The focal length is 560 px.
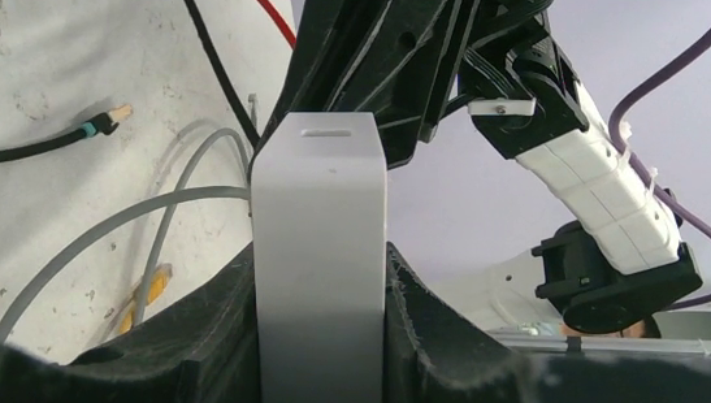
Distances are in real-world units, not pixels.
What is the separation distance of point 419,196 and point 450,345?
854 millimetres

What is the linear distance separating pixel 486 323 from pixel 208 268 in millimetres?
280

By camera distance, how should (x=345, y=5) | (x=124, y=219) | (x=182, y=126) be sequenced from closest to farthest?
(x=345, y=5) < (x=124, y=219) < (x=182, y=126)

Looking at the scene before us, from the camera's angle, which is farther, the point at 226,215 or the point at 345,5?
the point at 226,215

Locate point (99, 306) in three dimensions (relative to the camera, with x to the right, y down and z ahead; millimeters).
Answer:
(-169, 69, 368)

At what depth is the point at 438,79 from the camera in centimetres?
26.9

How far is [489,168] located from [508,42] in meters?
0.564

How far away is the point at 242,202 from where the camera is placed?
0.596 meters

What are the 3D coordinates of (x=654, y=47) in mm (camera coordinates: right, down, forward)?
(411, -212, 768)

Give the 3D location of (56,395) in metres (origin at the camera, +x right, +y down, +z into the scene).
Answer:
(-0.022, 0.014, 0.041)

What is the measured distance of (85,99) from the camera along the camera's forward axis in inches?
13.98

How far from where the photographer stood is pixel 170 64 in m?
0.456

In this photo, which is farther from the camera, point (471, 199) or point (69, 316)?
point (471, 199)

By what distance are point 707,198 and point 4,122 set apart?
94.0cm

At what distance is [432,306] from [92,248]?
0.324 metres

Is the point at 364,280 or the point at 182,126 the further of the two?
the point at 182,126

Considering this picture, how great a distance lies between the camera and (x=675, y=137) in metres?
0.834

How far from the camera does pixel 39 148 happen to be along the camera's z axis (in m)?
0.315

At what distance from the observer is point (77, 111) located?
348 millimetres

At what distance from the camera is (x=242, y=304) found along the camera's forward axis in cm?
9.6

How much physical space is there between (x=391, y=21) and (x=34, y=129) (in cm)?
21.7

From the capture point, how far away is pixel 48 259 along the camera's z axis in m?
0.324

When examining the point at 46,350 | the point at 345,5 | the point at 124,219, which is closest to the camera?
the point at 345,5
